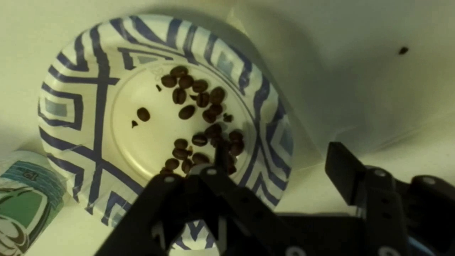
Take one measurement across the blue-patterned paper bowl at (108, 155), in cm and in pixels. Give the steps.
True size: about 14.1 cm
Opposite edges: (39, 130), (281, 103)
Size in pixels = sqrt((281 - 39)^2 + (130 - 103)^2) = 244 px
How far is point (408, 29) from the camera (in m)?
0.14
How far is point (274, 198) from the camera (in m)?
0.15
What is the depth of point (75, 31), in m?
0.16
